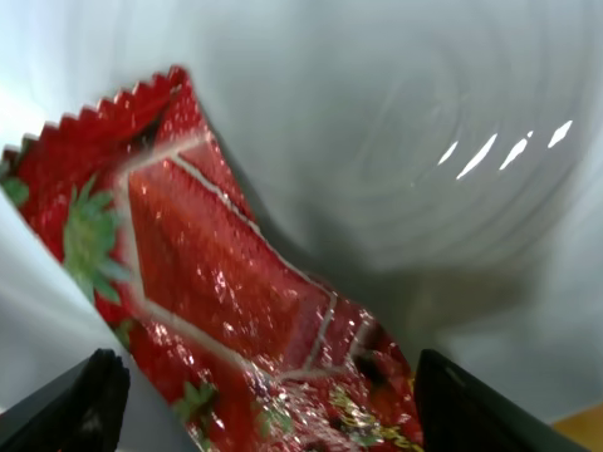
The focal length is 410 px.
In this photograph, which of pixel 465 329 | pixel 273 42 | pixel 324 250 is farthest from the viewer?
pixel 465 329

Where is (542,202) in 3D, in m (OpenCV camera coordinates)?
(0.052, -0.005, 0.091)

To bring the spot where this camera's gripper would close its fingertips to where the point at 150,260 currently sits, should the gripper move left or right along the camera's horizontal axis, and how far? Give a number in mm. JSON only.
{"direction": "left", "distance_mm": 18}

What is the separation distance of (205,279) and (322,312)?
0.02m

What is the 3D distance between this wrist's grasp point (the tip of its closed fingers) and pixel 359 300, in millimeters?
28

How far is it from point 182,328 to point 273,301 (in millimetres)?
18

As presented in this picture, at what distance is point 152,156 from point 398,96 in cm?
4.4

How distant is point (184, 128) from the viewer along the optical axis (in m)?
0.07

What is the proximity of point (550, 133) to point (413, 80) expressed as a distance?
0.03m

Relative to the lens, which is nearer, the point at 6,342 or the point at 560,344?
the point at 6,342

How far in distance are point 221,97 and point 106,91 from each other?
1.9 cm

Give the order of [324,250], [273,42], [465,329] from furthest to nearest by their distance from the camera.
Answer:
[465,329], [324,250], [273,42]

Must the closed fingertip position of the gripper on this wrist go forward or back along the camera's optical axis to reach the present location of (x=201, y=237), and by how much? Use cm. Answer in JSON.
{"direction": "back", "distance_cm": 2.4}

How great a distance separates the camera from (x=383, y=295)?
100 mm

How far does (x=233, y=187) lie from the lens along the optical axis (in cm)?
7.2

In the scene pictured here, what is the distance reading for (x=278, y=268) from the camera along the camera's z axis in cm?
7.7

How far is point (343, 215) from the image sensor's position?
0.279 feet

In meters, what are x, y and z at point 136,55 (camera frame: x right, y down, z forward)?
(-0.026, -0.027, 0.062)

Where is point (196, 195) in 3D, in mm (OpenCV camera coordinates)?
(-18, -5, 70)

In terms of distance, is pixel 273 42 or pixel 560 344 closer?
pixel 273 42

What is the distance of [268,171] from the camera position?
0.08 metres

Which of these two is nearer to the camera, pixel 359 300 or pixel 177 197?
pixel 177 197

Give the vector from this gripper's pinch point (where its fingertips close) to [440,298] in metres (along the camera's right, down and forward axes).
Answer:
(0.042, -0.016, 0.009)

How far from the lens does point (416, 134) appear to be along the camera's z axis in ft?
0.25

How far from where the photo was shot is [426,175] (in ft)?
0.27

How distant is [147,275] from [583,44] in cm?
8.5

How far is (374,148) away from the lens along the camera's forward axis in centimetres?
7.8
